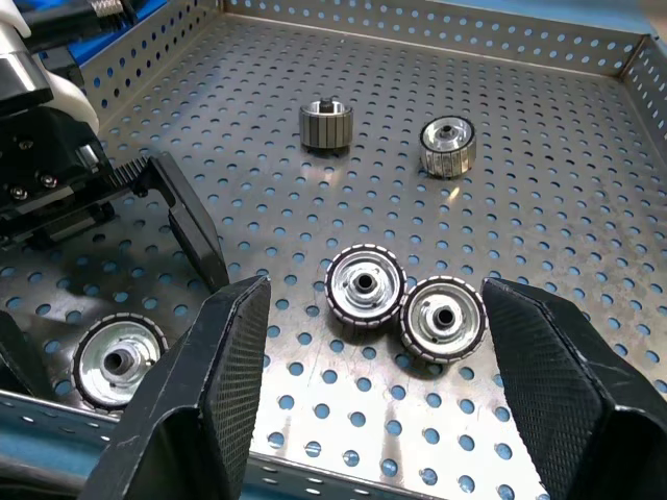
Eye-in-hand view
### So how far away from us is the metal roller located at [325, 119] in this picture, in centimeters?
Depth: 26 cm.

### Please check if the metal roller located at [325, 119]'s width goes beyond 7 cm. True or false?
false

